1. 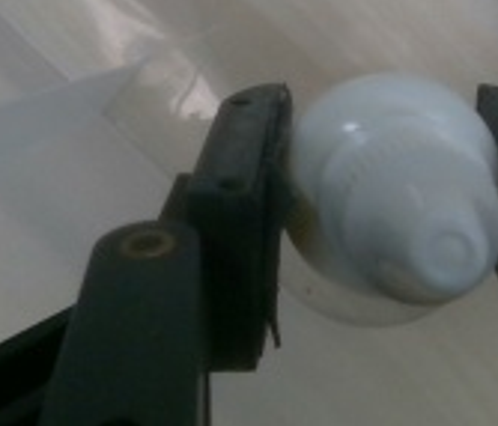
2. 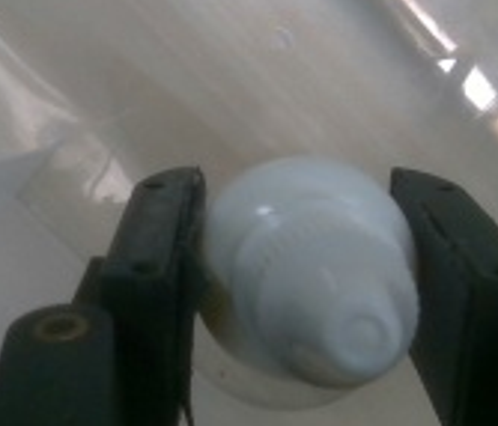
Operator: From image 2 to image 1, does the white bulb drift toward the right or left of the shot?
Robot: Right
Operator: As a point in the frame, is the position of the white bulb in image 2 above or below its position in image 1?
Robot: Below
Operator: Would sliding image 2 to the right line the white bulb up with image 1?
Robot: Yes
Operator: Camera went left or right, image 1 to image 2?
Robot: Right
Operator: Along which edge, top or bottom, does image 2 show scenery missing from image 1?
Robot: Top
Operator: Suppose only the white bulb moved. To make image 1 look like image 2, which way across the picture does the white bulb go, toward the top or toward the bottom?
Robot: Toward the bottom
